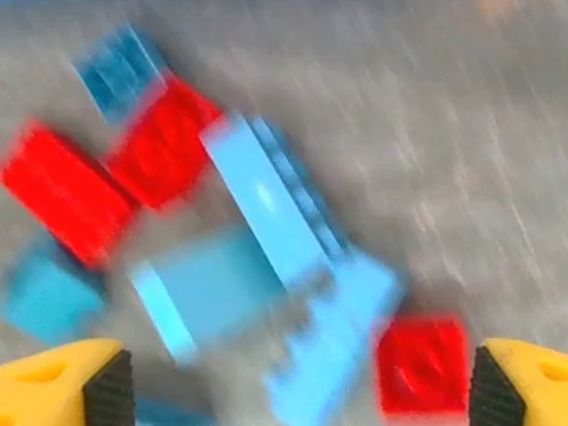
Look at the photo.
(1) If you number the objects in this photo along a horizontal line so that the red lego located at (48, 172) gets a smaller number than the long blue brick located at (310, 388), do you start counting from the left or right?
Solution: left
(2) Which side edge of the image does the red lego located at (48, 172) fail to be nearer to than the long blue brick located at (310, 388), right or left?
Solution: right
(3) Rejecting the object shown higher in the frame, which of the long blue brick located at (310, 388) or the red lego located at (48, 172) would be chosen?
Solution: the long blue brick
